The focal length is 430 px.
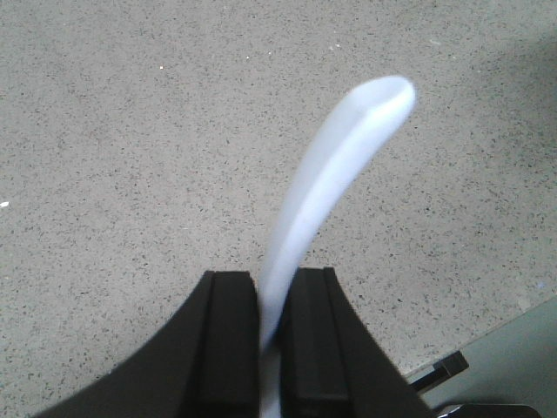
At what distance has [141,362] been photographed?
0.073 meters

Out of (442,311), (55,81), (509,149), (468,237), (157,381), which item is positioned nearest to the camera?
(157,381)

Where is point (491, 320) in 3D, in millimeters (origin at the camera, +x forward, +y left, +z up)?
(319, -163, -96)

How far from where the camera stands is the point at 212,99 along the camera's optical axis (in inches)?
16.33

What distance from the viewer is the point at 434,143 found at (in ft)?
1.277

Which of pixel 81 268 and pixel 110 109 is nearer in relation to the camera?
pixel 81 268

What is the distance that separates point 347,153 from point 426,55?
15.77 inches

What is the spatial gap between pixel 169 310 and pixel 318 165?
26.7 cm

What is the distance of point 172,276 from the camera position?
0.336 meters

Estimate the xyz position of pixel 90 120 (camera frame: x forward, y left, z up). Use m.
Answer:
(0.405, 0.167, 0.065)

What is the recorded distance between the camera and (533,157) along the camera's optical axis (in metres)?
0.381

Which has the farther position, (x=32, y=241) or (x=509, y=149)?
(x=509, y=149)

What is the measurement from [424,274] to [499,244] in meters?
0.068

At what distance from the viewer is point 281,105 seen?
1.349 ft

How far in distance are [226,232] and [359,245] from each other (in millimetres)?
107

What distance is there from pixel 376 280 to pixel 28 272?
27.0 cm

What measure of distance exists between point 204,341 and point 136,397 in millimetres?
20

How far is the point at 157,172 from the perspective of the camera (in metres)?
0.379

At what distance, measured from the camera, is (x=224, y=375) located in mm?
77

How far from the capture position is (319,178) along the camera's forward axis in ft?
0.293

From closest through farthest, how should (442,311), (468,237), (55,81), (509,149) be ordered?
(442,311) → (468,237) → (509,149) → (55,81)

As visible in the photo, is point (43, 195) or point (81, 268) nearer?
point (81, 268)

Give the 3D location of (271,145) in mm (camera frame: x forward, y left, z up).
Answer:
(390, -3, 40)
